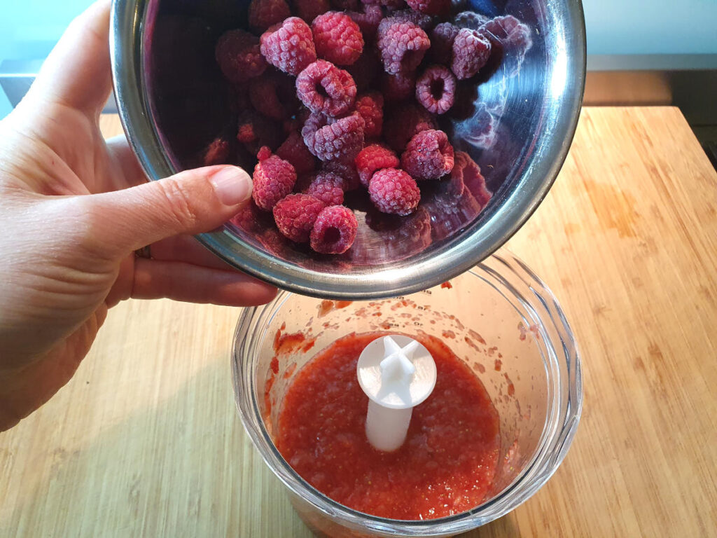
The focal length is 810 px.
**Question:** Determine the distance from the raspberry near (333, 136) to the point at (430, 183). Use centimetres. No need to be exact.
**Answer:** The distance is about 4 cm.

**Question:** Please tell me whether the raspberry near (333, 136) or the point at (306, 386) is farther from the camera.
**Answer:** I'd go with the point at (306, 386).

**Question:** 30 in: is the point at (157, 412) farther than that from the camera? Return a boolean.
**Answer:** False

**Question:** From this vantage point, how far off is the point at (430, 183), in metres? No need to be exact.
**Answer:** Looks like 0.30 m.

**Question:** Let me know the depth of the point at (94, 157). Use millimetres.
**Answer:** Estimated at 347 mm.

